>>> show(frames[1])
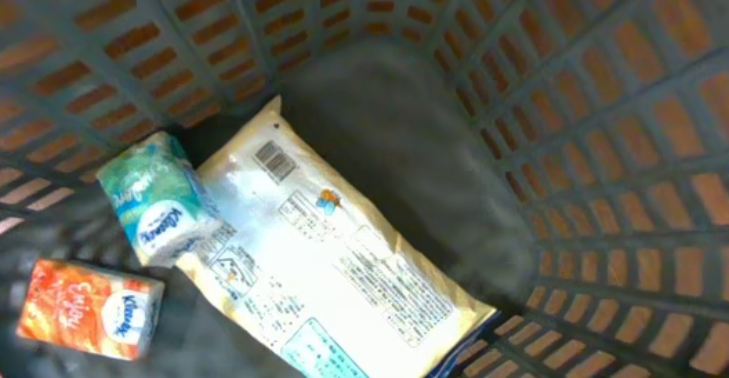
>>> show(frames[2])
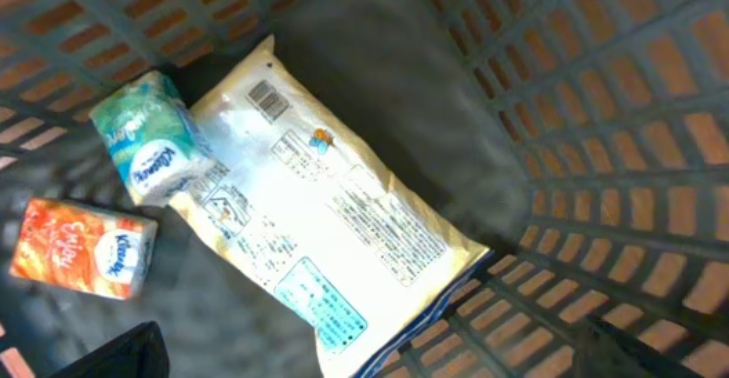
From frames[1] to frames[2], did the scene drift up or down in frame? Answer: up
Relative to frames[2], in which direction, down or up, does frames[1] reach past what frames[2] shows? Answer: up
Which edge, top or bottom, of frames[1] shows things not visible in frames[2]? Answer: top
